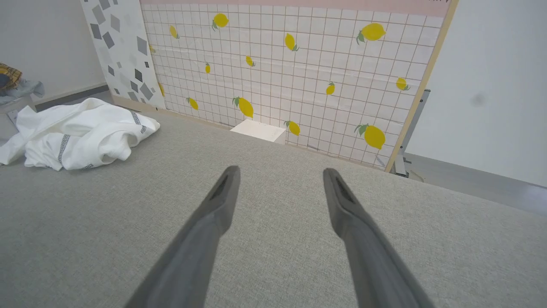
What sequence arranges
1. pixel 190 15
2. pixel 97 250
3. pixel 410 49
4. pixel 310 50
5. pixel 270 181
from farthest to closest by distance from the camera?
pixel 190 15 > pixel 310 50 > pixel 410 49 > pixel 270 181 > pixel 97 250

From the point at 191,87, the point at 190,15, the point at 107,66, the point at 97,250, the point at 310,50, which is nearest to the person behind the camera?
the point at 97,250

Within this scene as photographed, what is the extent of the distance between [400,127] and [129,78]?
1.49 meters

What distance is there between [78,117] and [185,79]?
0.82m

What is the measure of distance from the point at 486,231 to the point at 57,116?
2.255 ft

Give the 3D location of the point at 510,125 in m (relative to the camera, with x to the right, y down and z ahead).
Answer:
(0.891, -0.105, 0.759)

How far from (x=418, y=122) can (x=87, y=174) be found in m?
1.09

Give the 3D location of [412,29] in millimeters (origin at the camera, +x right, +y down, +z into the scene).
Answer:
(417, -374, 621)

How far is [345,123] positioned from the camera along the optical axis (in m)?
0.85

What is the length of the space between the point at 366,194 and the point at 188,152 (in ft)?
1.05

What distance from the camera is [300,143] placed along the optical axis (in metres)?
0.98

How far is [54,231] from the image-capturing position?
246 millimetres

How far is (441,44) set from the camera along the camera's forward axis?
0.61 metres

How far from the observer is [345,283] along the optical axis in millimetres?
207

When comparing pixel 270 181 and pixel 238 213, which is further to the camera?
pixel 270 181

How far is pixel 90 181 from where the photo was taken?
318mm

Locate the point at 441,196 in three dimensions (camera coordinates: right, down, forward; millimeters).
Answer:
(267, 70, 332)

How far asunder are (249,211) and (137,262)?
0.13 metres

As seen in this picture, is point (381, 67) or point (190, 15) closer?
point (381, 67)

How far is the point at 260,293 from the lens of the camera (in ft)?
0.65

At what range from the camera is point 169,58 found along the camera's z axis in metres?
1.07

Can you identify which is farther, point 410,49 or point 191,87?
point 191,87

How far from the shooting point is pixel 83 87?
5.260 feet
